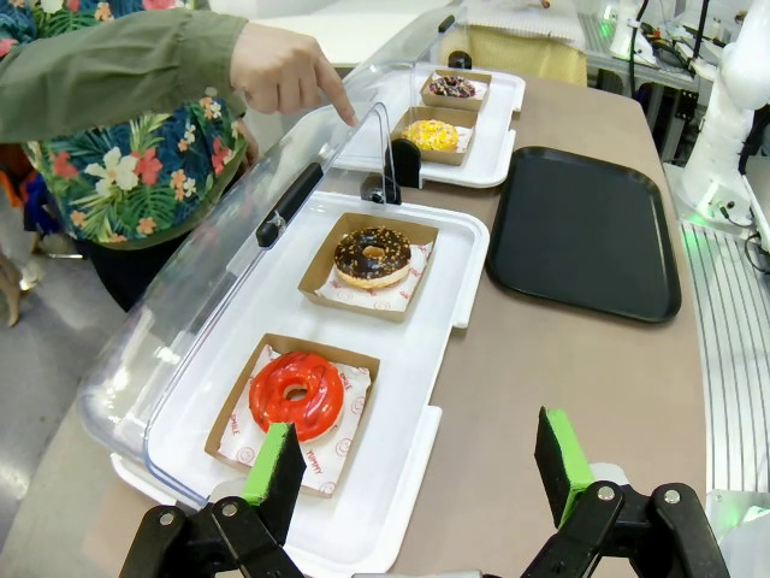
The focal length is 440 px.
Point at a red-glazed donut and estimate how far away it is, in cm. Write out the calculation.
Pixel: (292, 372)
Endpoints: (250, 397), (343, 397)
Size in the image = 343 - 250 = 93 px
Physical size ≈ 9.0 cm
Distance from the camera = focal length × physical size / size in the image = 440 × 9.0 / 93 = 42.6 cm
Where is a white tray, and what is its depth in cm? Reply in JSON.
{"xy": [345, 535], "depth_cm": 33.7}
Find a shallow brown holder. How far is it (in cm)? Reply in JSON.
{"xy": [418, 234], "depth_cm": 55.5}
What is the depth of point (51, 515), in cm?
105.8
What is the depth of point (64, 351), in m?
1.542
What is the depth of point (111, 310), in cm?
167.8
